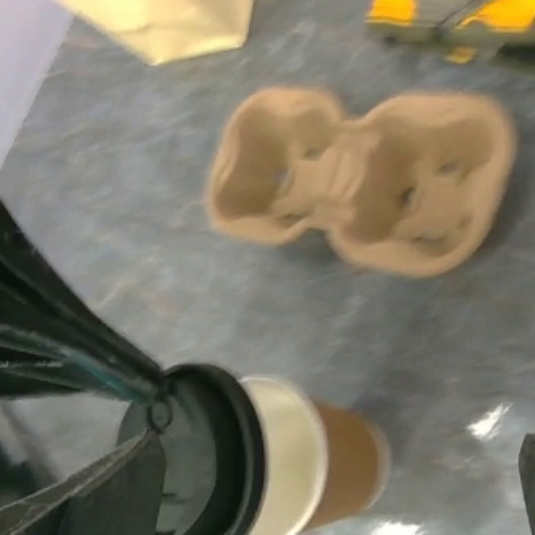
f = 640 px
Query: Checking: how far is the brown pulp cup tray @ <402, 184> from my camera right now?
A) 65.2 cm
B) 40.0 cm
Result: B) 40.0 cm
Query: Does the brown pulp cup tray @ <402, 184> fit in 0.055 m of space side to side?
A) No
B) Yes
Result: A) No
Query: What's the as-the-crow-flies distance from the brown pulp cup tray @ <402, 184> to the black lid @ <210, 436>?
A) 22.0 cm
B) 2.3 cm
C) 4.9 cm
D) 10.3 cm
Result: A) 22.0 cm
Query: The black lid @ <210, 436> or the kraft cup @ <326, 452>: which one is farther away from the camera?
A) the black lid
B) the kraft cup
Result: B) the kraft cup
